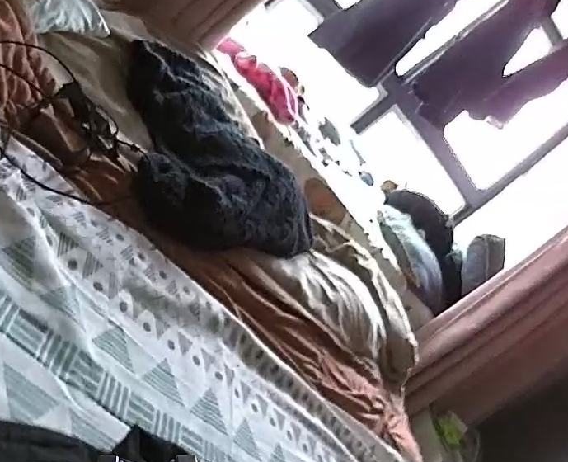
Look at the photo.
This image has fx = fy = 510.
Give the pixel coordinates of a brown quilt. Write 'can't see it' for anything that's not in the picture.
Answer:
288,308
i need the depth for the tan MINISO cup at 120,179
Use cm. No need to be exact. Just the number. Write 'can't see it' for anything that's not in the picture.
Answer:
can't see it
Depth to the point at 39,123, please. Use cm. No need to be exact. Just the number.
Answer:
74
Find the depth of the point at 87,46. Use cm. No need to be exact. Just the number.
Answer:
96
